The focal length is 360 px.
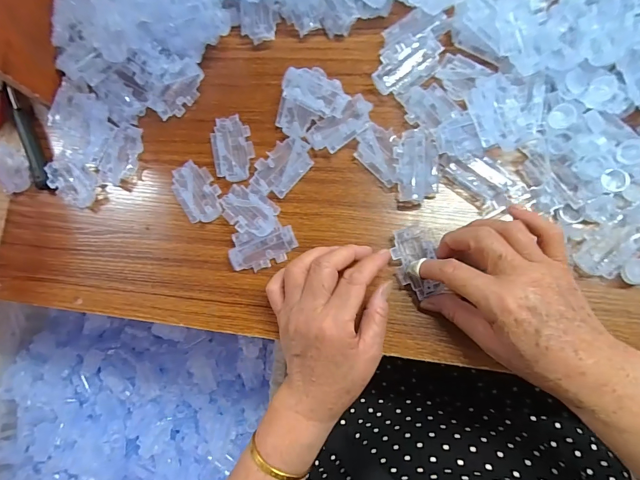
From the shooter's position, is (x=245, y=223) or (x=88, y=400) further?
(x=88, y=400)

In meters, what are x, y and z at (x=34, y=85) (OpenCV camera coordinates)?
(-0.322, -0.173, 0.406)

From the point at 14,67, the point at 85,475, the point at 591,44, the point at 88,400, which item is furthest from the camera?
the point at 88,400

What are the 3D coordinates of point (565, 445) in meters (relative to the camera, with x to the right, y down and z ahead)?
(0.265, 0.222, 0.379)

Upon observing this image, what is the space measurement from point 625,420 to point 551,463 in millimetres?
139

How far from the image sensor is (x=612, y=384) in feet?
0.805

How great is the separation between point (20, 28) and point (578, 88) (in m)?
0.563

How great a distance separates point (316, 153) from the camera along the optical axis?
14.98 inches

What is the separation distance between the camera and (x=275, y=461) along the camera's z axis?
287 millimetres

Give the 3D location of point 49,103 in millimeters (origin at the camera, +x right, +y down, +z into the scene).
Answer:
(-321, -160, 426)

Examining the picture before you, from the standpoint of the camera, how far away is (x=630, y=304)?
31.6cm

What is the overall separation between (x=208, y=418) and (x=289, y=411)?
443 mm

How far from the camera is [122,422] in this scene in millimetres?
665

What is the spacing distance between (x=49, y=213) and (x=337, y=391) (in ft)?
1.281

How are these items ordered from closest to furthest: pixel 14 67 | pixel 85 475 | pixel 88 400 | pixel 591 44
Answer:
pixel 591 44 → pixel 14 67 → pixel 85 475 → pixel 88 400

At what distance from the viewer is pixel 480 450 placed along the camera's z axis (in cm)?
34.0

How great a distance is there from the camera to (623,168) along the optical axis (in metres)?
0.326

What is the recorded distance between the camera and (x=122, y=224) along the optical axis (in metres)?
0.399

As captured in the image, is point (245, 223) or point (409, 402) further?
point (409, 402)

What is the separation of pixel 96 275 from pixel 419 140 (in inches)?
14.65

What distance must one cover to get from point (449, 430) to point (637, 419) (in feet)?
0.560

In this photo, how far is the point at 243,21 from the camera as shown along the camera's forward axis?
408 millimetres

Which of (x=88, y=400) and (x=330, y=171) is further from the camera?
(x=88, y=400)
